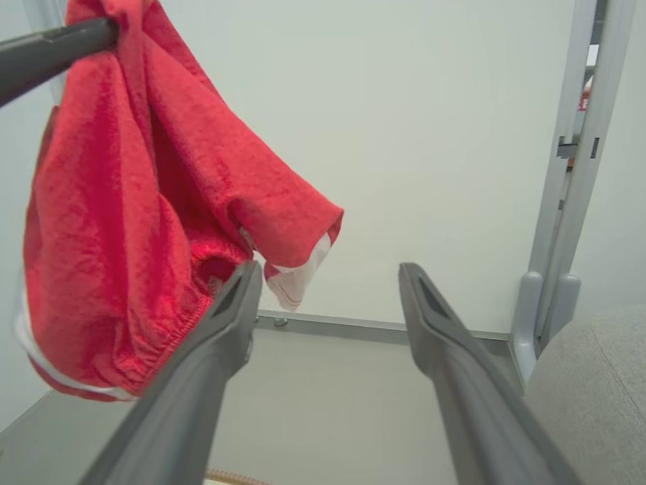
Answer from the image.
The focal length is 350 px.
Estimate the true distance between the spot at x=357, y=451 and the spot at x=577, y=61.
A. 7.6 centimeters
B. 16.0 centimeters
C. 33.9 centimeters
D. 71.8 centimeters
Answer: D. 71.8 centimeters
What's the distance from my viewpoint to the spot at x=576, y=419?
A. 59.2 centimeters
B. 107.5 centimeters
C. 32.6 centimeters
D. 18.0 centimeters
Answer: C. 32.6 centimeters
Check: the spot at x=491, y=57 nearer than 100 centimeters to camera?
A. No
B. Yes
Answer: B. Yes
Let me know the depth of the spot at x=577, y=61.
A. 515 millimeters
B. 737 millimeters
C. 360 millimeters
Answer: A. 515 millimeters
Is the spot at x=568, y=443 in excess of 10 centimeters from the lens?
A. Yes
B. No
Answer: A. Yes
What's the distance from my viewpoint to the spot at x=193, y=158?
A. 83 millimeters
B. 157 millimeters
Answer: B. 157 millimeters
